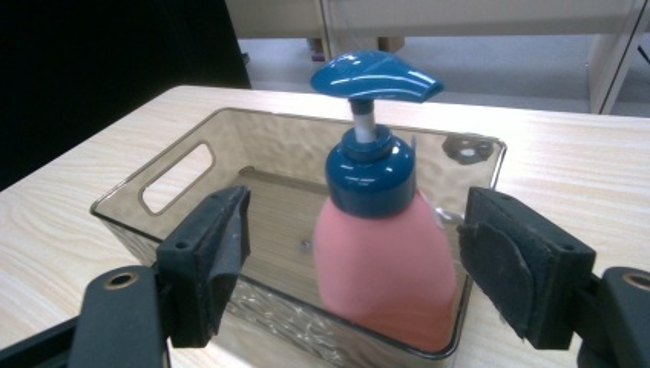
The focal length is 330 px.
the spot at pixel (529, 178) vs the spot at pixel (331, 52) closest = the spot at pixel (529, 178)
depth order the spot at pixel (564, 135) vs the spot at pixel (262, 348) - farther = the spot at pixel (564, 135)
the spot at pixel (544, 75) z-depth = 62.2 in
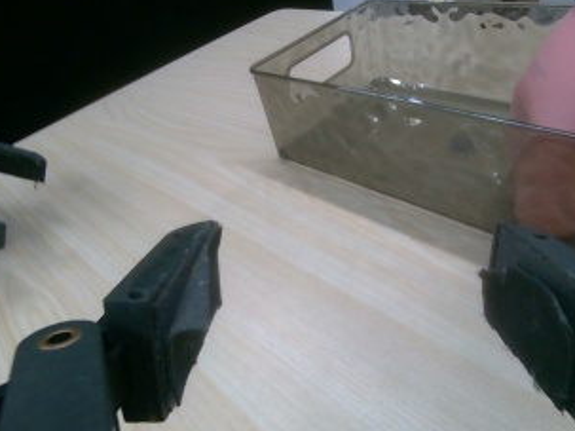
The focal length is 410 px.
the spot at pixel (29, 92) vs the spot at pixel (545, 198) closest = the spot at pixel (545, 198)
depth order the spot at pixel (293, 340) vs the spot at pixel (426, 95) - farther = the spot at pixel (426, 95)
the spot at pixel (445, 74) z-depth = 14.0 in
